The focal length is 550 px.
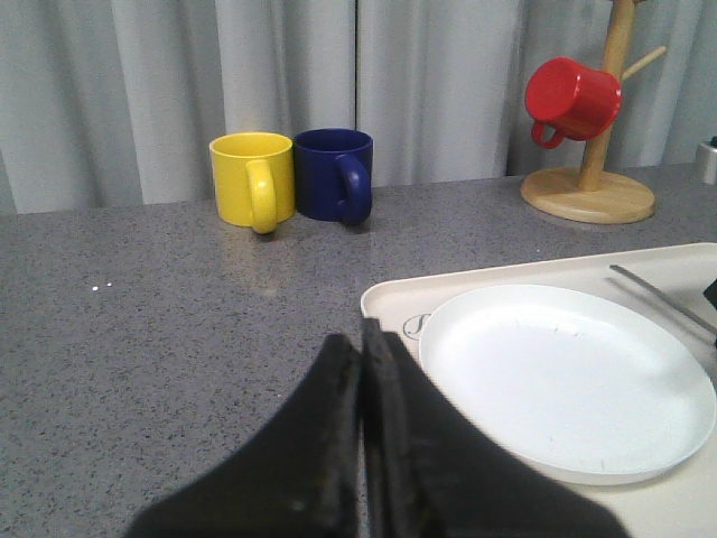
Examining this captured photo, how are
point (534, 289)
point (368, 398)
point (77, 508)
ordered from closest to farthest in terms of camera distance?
point (368, 398) < point (77, 508) < point (534, 289)

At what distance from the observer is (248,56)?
60.0 cm

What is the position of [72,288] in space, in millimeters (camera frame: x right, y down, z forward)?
(-253, 39, 487)

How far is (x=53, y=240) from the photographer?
1.861 feet

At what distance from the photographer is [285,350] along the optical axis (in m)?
0.41

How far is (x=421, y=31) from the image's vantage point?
63.1cm

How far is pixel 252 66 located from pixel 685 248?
47.7 cm

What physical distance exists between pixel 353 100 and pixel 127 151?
27.0cm

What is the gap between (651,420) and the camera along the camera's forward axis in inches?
13.60

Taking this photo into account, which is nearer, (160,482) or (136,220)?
(160,482)

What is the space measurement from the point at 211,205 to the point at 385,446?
59.3cm

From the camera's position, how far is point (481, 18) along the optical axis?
0.62m

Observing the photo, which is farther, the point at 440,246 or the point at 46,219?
the point at 46,219

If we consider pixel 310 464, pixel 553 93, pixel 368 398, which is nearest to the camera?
pixel 310 464

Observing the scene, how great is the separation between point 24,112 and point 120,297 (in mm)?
257

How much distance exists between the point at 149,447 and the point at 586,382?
284 mm

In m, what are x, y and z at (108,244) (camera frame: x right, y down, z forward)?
(-0.254, 0.001, 0.559)

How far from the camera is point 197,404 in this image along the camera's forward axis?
1.181 feet

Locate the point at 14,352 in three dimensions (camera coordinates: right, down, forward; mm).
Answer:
(-255, 80, 409)

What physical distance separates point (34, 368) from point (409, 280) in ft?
0.95

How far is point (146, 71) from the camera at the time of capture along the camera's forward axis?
0.58 m

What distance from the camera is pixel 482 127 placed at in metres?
0.69

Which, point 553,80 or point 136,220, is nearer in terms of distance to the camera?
point 553,80
